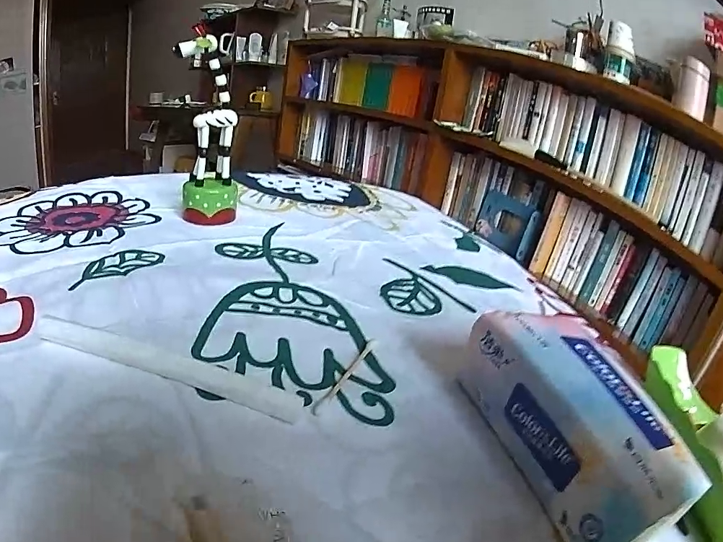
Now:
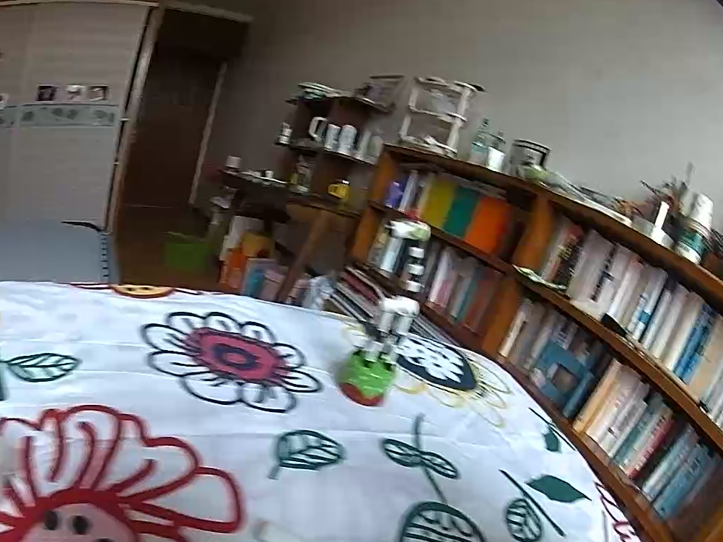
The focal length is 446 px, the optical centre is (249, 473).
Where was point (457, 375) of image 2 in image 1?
[342, 197]
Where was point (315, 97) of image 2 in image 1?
[218, 16]
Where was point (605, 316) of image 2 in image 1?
[539, 152]
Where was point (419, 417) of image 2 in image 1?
[277, 225]
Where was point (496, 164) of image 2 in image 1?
[401, 33]
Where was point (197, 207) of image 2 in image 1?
[133, 150]
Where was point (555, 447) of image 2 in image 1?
[472, 249]
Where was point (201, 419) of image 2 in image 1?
[20, 267]
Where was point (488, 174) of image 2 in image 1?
[393, 43]
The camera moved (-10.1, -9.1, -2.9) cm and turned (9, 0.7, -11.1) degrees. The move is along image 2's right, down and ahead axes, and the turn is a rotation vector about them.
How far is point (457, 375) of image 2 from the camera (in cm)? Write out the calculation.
Match in image 1: (342, 197)
Lens distortion: too large to triangulate
Estimated depth ≈ 48.3 cm
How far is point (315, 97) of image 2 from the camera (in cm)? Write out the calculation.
Match in image 1: (218, 16)
Lens distortion: too large to triangulate
Estimated depth ≈ 173.9 cm
